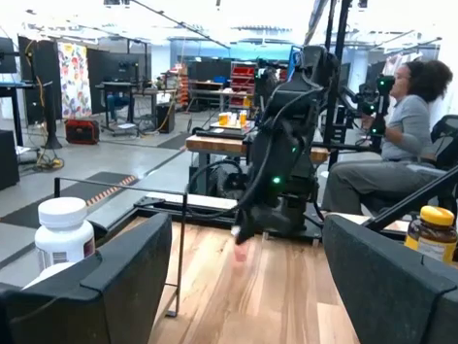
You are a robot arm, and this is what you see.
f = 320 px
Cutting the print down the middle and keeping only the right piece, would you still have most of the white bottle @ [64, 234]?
no
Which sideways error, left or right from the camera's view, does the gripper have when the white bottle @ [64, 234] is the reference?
right
